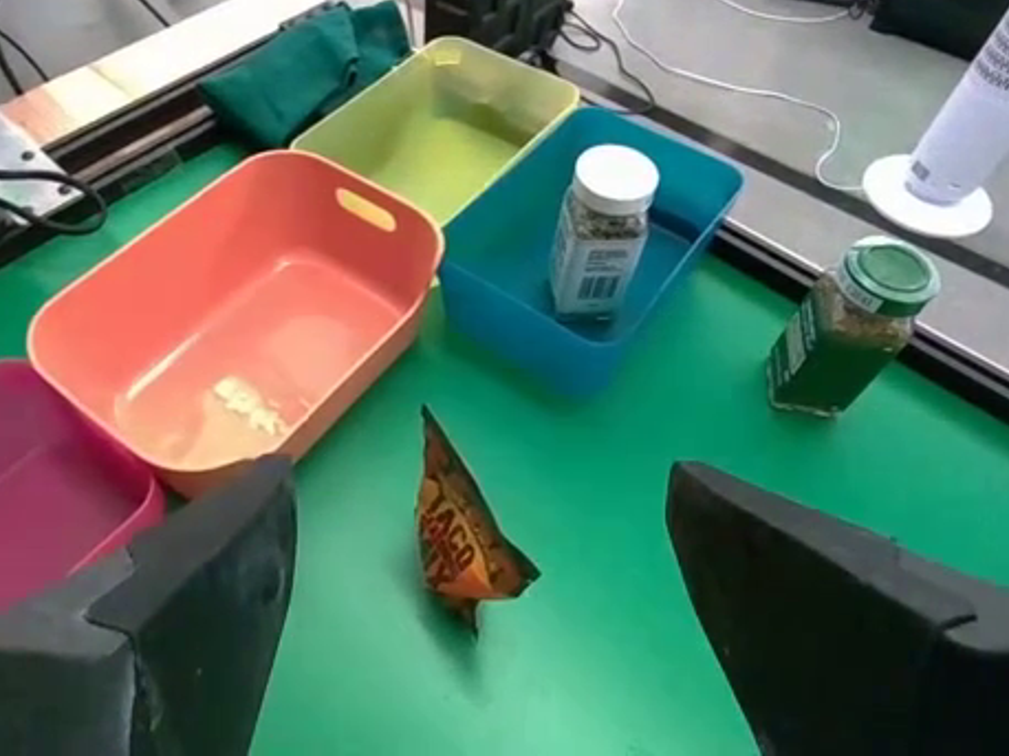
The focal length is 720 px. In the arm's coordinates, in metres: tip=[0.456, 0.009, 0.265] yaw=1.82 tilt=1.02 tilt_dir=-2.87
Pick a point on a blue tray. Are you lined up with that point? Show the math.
Blue tray: pixel (498, 234)
Where the gripper would land if it went straight down: below the picture
Offset right in the picture ≈ 0.032 m
Offset up in the picture ≈ 0.319 m
Picture right, in the arm's axes = (cos(yaw), sin(yaw)) = (cos(1.82), sin(1.82)) = (-0.247, 0.969)
Picture up, in the arm's axes = (-sin(yaw), cos(yaw)) = (-0.969, -0.247)
Move = offset right × picture right + offset up × picture up = 0.032 × (-0.247, 0.969) + 0.319 × (-0.969, -0.247) = (-0.317, -0.048) m
Goal = tip + move = (0.456, 0.009) + (-0.317, -0.048) = (0.139, -0.039) m
Length of the move = √((-0.317)² + (-0.048)²) = 0.321 m
Lined up (within 0.02 m)? 0.321 ≥ 0.02, so no
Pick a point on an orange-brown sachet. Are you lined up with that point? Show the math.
Orange-brown sachet: pixel (481, 569)
Where the gripper would land if it went straight down: below the picture
Offset right in the picture ≈ 0.006 m
Offset up in the picture ≈ 0.059 m
Picture right, in the arm's axes = (cos(yaw), sin(yaw)) = (cos(1.82), sin(1.82)) = (-0.247, 0.969)
Picture up, in the arm's axes = (-sin(yaw), cos(yaw)) = (-0.969, -0.247)
Move = offset right × picture right + offset up × picture up = 0.006 × (-0.247, 0.969) + 0.059 × (-0.969, -0.247) = (-0.059, -0.009) m
Goal = tip + move = (0.456, 0.009) + (-0.059, -0.009) = (0.397, 0.000) m
Length of the move = √((-0.059)² + (-0.009)²) = 0.060 m
Lined up (within 0.02 m)? 0.060 ≥ 0.02, so no
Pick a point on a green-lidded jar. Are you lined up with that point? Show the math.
Green-lidded jar: pixel (842, 340)
Where the gripper would land if it went straight down: below the picture
Offset right in the picture ≈ 0.196 m
Offset up in the picture ≈ 0.180 m
Picture right, in the arm's axes = (cos(yaw), sin(yaw)) = (cos(1.82), sin(1.82)) = (-0.247, 0.969)
Picture up, in the arm's axes = (-sin(yaw), cos(yaw)) = (-0.969, -0.247)
Move = offset right × picture right + offset up × picture up = 0.196 × (-0.247, 0.969) + 0.180 × (-0.969, -0.247) = (-0.223, 0.145) m
Goal = tip + move = (0.456, 0.009) + (-0.223, 0.145) = (0.233, 0.154) m
Length of the move = √((-0.223)² + 0.145²) = 0.266 m
Lined up (within 0.02 m)? 0.266 ≥ 0.02, so no
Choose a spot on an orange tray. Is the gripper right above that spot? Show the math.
Orange tray: pixel (221, 338)
Where the gripper would land if it went straight down: below the picture
Offset right in the picture ≈ -0.149 m
Offset up in the picture ≈ 0.238 m
Picture right, in the arm's axes = (cos(yaw), sin(yaw)) = (cos(1.82), sin(1.82)) = (-0.247, 0.969)
Picture up, in the arm's axes = (-sin(yaw), cos(yaw)) = (-0.969, -0.247)
Move = offset right × picture right + offset up × picture up = -0.149 × (-0.247, 0.969) + 0.238 × (-0.969, -0.247) = (-0.194, -0.203) m
Goal = tip + move = (0.456, 0.009) + (-0.194, -0.203) = (0.262, -0.194) m
Length of the move = √((-0.194)² + (-0.203)²) = 0.281 m
Lined up (within 0.02 m)? 0.281 ≥ 0.02, so no
